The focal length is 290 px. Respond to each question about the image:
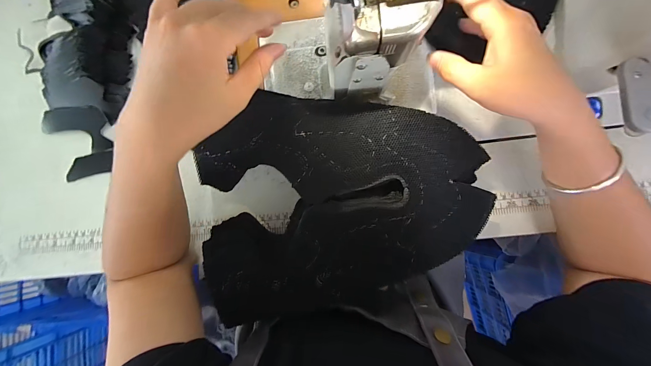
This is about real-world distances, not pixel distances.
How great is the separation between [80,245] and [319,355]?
0.348m

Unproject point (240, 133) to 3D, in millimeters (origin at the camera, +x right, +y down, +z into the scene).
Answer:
(-87, -51, 293)

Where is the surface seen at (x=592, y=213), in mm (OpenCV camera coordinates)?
(241, 27, 261)

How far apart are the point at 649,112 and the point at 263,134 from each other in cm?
35.6

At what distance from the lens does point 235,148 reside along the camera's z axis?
29.6 centimetres

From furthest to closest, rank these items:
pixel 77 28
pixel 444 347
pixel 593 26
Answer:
1. pixel 77 28
2. pixel 593 26
3. pixel 444 347

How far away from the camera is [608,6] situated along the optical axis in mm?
281

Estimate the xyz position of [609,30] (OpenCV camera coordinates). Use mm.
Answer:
(280, -151, 286)

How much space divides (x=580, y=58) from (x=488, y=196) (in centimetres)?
19.6

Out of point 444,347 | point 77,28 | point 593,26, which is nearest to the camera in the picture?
point 444,347

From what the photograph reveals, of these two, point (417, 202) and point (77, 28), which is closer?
point (417, 202)

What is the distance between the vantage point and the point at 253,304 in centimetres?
29.0

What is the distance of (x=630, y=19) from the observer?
0.870 feet

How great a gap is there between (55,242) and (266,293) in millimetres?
308

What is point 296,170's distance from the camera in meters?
0.290

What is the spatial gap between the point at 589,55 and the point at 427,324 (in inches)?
13.18

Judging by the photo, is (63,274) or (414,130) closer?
(414,130)

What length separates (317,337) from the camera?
0.274 metres

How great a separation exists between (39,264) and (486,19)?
22.06 inches

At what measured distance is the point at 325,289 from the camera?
28.7cm

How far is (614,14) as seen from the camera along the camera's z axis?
0.911 feet

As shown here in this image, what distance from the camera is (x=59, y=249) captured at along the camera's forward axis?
1.233 ft

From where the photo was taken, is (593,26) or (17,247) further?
(17,247)
